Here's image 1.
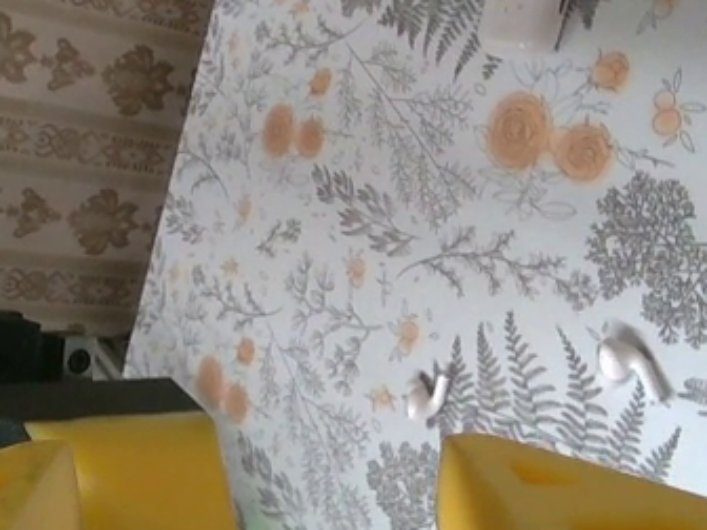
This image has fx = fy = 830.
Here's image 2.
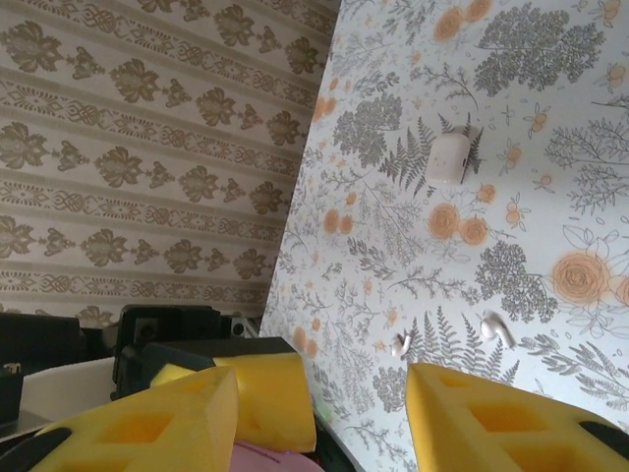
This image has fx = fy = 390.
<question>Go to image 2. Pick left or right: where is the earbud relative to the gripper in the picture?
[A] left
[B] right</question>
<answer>B</answer>
